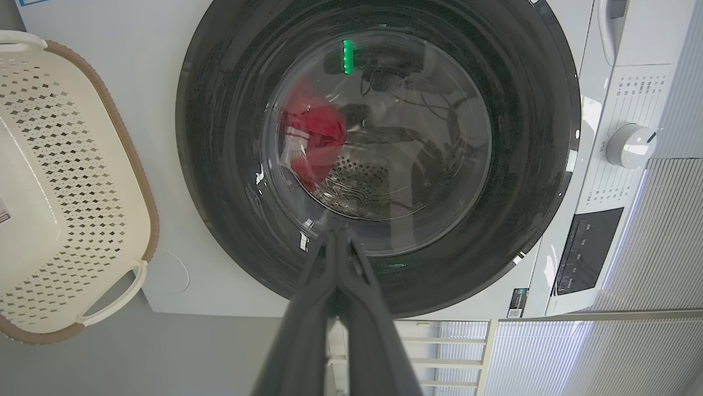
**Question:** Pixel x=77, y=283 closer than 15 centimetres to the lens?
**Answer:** no

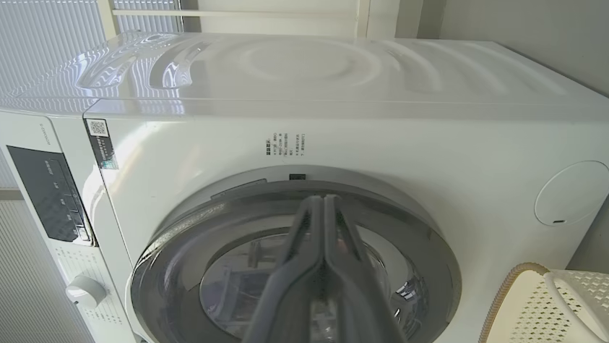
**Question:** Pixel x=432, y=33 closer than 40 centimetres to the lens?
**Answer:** no

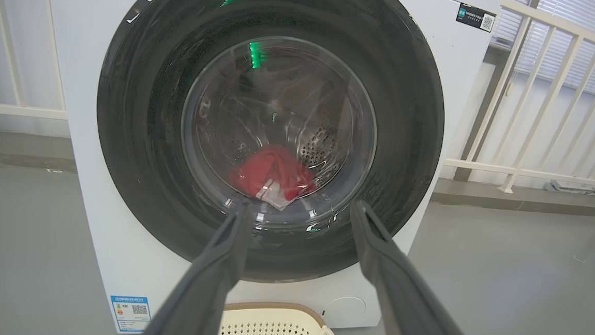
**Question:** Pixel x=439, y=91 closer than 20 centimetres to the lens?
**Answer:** no

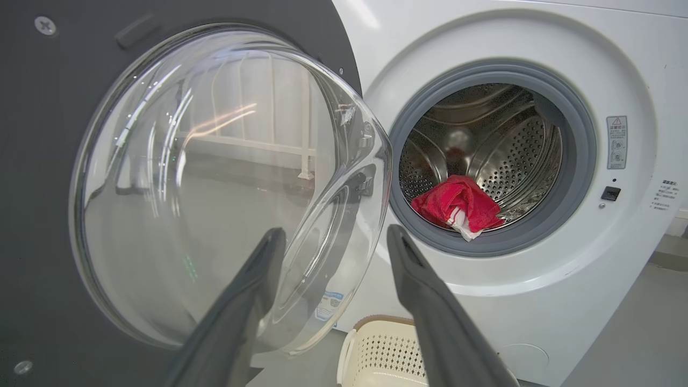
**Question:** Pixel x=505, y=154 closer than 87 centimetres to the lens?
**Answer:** yes

